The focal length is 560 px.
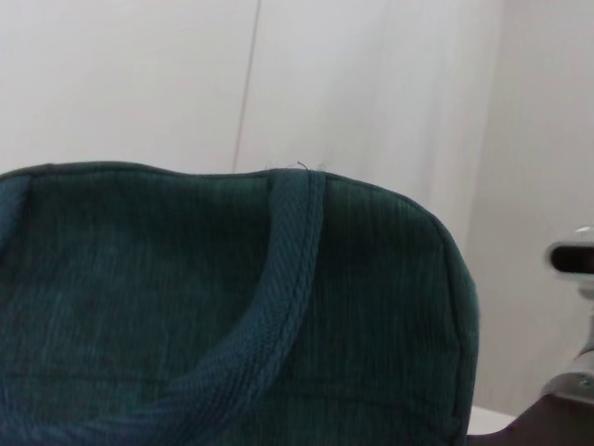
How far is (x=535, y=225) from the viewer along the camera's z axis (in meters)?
1.531

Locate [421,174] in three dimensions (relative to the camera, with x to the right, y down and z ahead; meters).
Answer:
(0.284, -0.111, 1.227)

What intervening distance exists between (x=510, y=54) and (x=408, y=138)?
68.0cm

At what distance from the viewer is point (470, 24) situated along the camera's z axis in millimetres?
1378

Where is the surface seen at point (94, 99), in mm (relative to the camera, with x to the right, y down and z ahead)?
(-175, -112, 508)

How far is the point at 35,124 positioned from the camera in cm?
46.4

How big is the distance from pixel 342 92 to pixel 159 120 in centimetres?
38.9

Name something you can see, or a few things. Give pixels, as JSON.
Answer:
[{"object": "handle", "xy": [283, 269]}]

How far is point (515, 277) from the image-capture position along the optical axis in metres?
1.540

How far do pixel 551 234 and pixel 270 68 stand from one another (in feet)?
3.569

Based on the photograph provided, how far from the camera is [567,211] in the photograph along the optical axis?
149.8 centimetres

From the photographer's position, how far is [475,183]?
1605mm

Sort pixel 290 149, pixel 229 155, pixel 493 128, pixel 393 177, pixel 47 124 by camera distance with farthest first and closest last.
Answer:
pixel 493 128 → pixel 393 177 → pixel 290 149 → pixel 229 155 → pixel 47 124

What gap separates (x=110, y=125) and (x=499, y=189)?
4.253 feet

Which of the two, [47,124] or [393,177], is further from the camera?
[393,177]

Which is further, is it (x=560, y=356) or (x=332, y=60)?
(x=560, y=356)

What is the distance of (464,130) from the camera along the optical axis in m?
1.445

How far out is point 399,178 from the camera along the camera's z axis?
112.3 cm
